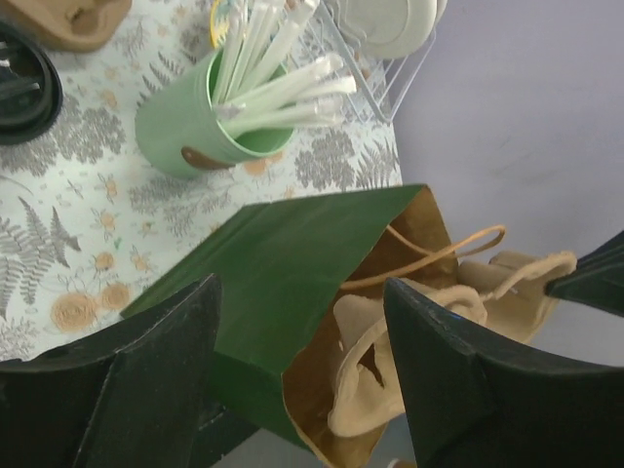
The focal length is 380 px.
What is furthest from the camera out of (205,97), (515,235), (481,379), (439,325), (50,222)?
(515,235)

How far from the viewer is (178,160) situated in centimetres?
39.9

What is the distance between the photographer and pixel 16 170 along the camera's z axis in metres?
0.349

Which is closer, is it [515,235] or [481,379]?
[481,379]

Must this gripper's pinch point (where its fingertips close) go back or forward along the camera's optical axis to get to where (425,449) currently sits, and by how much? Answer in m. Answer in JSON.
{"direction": "back", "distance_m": 0.053}

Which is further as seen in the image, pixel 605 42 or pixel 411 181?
pixel 411 181

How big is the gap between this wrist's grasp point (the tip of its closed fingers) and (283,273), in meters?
0.158

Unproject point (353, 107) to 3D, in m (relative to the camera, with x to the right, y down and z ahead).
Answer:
(0.089, -0.235, 0.693)

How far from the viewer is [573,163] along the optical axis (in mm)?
626

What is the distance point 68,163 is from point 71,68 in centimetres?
9.6

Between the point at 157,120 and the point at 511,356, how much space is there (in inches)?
15.42

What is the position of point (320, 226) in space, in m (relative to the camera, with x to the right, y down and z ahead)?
(0.014, -0.010, 0.348)

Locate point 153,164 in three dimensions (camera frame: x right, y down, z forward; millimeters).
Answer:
(-172, -83, 434)

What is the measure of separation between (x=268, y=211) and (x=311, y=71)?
0.164 meters

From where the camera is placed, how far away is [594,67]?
581 millimetres

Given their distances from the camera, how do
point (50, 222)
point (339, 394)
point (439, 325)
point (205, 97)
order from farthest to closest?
point (50, 222)
point (205, 97)
point (339, 394)
point (439, 325)

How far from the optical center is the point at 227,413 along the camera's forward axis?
497mm

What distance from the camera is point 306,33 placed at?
61.4 cm

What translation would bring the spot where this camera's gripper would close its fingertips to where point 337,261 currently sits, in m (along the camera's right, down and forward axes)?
(0.026, 0.000, 0.133)

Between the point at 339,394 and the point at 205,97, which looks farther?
the point at 205,97

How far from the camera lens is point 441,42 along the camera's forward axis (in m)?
0.720

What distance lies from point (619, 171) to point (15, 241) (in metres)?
0.801

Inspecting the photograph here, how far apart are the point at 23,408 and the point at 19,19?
381mm

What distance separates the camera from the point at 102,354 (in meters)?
0.071

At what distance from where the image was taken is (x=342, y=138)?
672 mm

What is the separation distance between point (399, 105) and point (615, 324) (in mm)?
555

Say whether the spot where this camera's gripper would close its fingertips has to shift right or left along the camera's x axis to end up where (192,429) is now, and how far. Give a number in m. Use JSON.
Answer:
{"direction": "left", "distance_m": 0.032}
